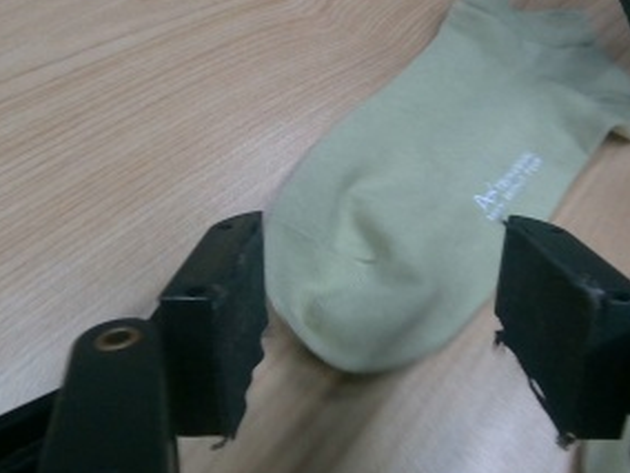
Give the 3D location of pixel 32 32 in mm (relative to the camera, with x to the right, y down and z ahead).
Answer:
(-100, -72, 174)

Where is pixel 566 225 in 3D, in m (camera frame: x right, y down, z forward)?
(0.088, -0.004, 0.163)

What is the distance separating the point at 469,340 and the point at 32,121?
15.0 cm

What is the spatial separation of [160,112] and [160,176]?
0.087 feet

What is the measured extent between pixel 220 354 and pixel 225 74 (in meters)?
0.128

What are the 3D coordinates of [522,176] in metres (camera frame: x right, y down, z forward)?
(0.076, -0.022, 0.171)

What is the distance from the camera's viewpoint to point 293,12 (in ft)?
0.651

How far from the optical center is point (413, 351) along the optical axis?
0.134m

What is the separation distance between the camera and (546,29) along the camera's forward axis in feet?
0.715

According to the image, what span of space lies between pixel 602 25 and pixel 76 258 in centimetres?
25.0

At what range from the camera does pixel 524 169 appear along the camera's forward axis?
17.3cm

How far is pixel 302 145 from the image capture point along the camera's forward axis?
16.5 centimetres

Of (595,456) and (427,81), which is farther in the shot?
(427,81)

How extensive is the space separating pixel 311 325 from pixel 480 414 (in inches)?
2.03

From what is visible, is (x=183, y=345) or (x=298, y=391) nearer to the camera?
(x=183, y=345)

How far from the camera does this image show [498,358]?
136 millimetres

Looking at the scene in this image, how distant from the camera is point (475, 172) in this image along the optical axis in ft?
0.555

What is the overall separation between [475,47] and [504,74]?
1.7 centimetres

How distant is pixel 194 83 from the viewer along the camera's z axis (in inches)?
6.77

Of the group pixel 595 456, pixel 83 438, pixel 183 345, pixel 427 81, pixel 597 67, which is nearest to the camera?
pixel 83 438

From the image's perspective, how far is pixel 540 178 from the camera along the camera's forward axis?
0.172 metres

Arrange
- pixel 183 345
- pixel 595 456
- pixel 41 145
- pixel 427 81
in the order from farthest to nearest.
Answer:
pixel 427 81, pixel 41 145, pixel 595 456, pixel 183 345

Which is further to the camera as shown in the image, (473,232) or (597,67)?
(597,67)
